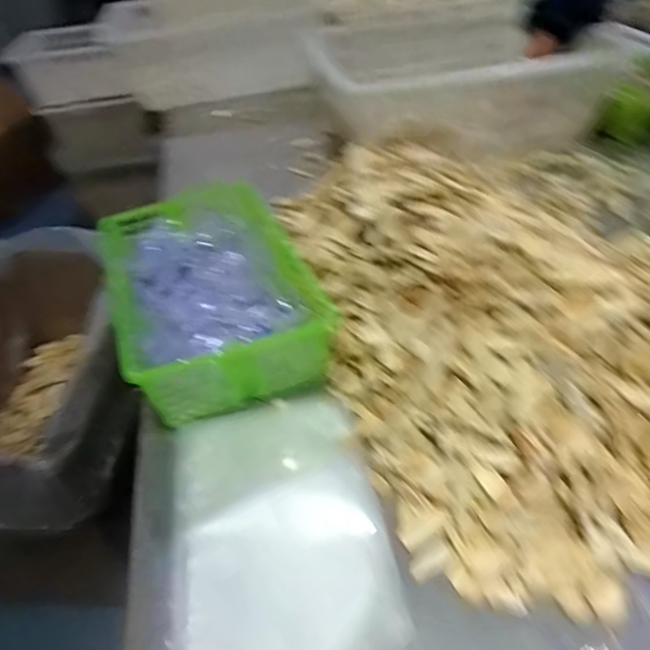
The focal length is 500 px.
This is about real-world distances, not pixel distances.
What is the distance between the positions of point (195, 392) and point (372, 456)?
0.656ft

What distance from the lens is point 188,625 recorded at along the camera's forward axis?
1.303 feet

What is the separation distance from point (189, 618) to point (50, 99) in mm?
2365

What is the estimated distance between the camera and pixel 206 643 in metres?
0.390

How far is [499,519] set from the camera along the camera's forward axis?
43.6 centimetres

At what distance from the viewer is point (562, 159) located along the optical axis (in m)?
0.940

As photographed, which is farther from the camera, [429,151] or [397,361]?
[429,151]

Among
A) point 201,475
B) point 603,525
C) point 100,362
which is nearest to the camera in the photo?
point 603,525

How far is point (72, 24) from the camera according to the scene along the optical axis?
229.7 cm

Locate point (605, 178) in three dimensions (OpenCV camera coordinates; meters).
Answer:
(0.492, -0.258, 0.885)

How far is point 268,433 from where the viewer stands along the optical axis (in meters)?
0.526

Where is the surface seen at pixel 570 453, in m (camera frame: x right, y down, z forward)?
(0.214, 0.112, 0.439)

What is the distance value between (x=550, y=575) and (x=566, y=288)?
24.2 cm

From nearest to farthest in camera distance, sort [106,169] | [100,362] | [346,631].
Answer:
[346,631] < [100,362] < [106,169]

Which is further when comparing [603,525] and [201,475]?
[201,475]

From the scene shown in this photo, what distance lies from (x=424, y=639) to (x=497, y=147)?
0.788m

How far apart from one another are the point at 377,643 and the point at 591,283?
350 millimetres

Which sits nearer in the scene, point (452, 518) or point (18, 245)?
point (452, 518)

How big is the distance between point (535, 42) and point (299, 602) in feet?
3.221

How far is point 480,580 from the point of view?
41.3 cm

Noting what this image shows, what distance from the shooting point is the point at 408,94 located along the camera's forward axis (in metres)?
0.841

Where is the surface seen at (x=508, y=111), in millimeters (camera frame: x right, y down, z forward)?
(314, -366, 863)

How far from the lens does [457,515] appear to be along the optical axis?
44.4 centimetres
